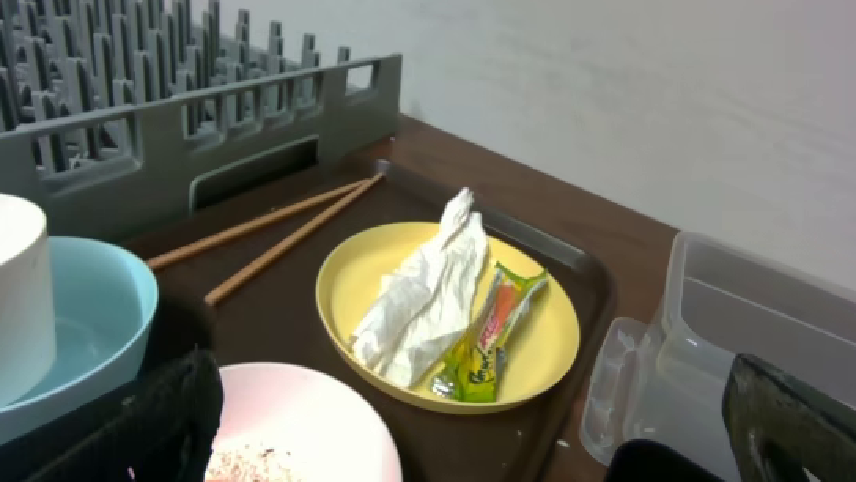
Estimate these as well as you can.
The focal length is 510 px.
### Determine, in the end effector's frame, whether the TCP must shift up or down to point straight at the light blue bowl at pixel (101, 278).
It's down.

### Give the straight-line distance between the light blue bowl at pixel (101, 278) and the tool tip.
276 mm in a straight line.

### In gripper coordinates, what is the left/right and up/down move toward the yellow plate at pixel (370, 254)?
Shift 76 mm left and 125 mm down.

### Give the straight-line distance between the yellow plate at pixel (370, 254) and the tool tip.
311 mm in a straight line.

